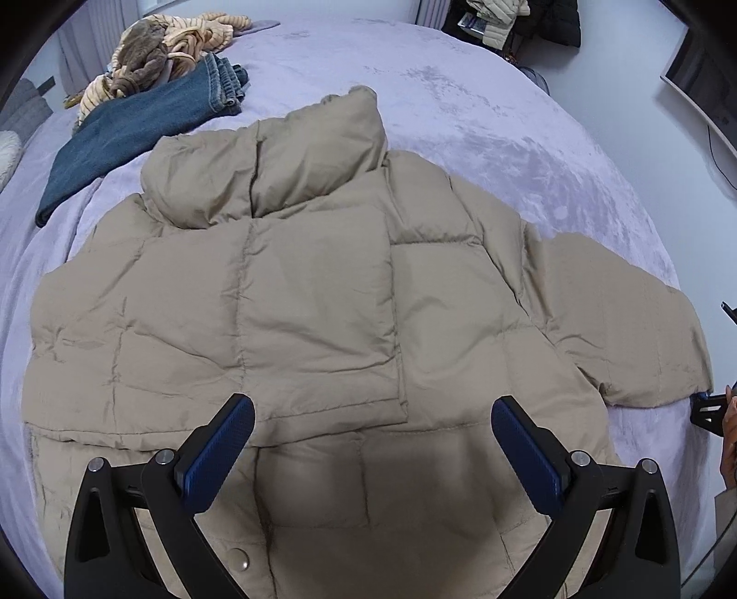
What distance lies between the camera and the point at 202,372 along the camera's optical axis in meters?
0.147

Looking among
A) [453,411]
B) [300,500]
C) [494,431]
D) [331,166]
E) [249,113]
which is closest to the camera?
[494,431]

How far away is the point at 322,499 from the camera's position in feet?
0.421

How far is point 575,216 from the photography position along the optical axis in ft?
0.850

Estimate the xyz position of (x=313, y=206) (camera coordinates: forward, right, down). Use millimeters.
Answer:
(194, -41, -78)

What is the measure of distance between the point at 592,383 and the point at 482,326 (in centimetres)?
10.6

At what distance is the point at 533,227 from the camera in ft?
0.746

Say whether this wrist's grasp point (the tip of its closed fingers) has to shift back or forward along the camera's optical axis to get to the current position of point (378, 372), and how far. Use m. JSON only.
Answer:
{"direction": "forward", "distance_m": 0.036}

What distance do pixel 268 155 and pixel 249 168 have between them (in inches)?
0.73

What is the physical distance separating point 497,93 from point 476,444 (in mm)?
615

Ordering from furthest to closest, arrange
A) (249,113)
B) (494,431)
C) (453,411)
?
1. (249,113)
2. (453,411)
3. (494,431)

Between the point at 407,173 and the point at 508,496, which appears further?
the point at 407,173

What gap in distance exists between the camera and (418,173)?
20.8cm

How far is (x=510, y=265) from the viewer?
0.194 metres

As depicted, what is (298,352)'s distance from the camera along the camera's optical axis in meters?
0.164

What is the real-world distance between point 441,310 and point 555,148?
384 mm

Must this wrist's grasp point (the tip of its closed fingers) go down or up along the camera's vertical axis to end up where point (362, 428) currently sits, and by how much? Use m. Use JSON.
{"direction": "down", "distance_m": 0.031}

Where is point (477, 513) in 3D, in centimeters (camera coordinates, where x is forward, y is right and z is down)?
(12.6, 6.2, 11.6)

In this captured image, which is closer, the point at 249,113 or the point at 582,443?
the point at 582,443

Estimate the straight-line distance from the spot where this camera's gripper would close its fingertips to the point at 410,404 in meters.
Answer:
0.041

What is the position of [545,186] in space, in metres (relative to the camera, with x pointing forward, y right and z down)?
(0.275, 0.214, -0.155)

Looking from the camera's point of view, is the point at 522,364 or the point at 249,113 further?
the point at 249,113

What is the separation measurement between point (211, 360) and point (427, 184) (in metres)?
0.199

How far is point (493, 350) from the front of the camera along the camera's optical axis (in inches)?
6.72

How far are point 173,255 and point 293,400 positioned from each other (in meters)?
0.133

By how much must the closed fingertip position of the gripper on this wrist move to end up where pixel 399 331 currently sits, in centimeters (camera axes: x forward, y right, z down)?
(4.6, 1.8, -2.3)

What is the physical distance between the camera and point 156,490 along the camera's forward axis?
47mm
